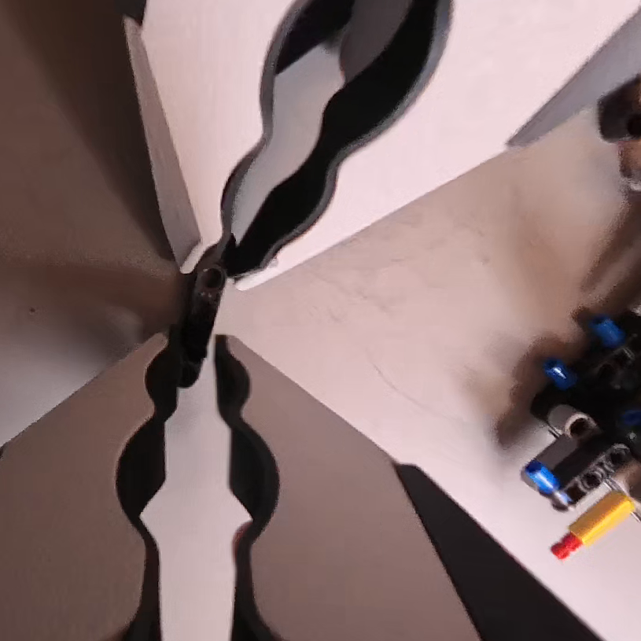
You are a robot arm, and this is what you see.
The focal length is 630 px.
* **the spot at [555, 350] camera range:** 193 mm
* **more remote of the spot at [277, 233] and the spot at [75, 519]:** the spot at [277, 233]
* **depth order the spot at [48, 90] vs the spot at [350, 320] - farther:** the spot at [350, 320]
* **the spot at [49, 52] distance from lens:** 136 mm
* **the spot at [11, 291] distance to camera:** 143 mm
